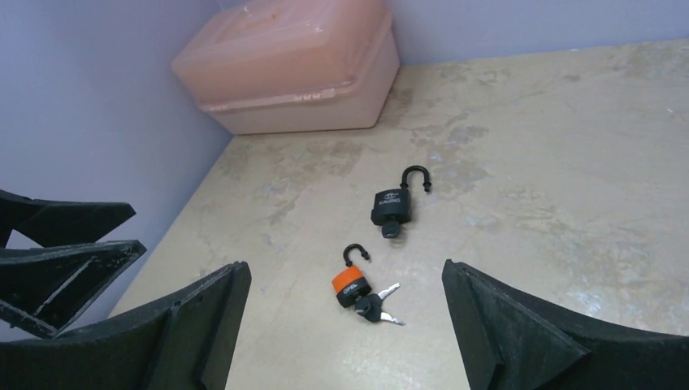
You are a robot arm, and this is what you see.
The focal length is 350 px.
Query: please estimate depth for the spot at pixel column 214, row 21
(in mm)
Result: Relative to the camera, the spot at pixel column 214, row 21 sits at a depth of 752 mm.
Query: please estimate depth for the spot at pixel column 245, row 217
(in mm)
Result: Relative to the camera, the spot at pixel column 245, row 217 sits at a depth of 678 mm.
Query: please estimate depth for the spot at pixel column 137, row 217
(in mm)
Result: Relative to the camera, the spot at pixel column 137, row 217 sits at a depth of 737 mm.
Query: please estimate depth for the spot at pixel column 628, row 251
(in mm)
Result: Relative to the camera, the spot at pixel column 628, row 251 sits at a depth of 375 mm.
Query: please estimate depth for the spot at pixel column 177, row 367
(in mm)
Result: Relative to the camera, the spot at pixel column 177, row 367 sits at a depth of 86 mm.
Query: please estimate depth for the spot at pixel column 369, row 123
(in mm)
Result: Relative to the camera, the spot at pixel column 369, row 123 sits at a depth of 652 mm.
